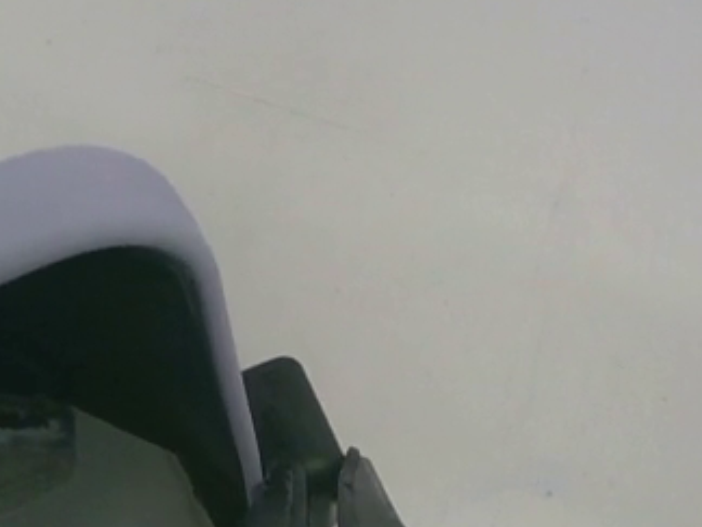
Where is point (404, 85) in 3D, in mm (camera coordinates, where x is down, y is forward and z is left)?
(-86, 434, -26)

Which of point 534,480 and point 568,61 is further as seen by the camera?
point 568,61

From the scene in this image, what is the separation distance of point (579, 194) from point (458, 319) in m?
0.095

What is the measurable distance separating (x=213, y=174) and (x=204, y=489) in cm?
26.6

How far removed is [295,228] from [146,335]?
0.896 ft

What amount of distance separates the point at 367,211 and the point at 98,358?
281 millimetres

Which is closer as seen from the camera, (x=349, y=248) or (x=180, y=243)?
(x=180, y=243)

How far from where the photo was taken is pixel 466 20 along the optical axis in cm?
46.2

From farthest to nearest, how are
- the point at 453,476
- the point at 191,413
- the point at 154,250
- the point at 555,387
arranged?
the point at 555,387, the point at 453,476, the point at 191,413, the point at 154,250

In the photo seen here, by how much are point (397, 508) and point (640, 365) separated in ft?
0.430

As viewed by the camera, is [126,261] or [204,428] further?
[204,428]

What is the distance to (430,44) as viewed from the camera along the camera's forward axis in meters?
0.450

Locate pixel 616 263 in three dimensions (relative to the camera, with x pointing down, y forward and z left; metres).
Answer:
(0.001, 0.401, -0.124)

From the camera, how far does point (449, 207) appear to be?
0.403 metres

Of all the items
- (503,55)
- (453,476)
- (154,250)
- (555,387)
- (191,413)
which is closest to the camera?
(154,250)

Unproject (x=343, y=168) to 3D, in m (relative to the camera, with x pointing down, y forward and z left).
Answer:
(-0.043, 0.405, 0.004)

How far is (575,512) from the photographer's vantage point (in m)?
0.340

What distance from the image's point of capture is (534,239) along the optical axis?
0.401 meters

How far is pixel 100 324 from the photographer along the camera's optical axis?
112 millimetres

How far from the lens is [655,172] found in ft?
1.415

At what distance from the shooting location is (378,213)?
39.6 centimetres

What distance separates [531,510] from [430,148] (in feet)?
0.585

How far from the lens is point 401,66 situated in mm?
440
